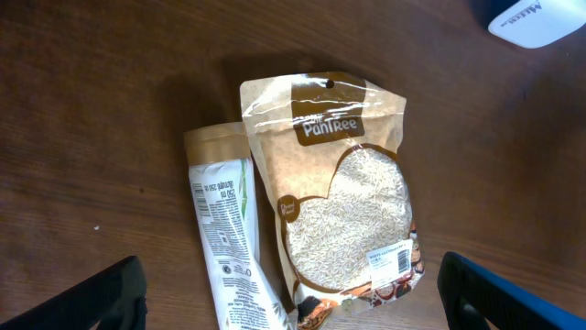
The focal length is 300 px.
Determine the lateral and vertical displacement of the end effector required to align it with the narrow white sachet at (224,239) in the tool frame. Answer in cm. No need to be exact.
left: 5; down: 7
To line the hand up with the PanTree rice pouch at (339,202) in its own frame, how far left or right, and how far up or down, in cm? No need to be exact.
right: 4; down: 8
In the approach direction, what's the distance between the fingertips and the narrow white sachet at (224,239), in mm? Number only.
101
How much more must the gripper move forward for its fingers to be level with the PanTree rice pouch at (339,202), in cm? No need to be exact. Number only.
16
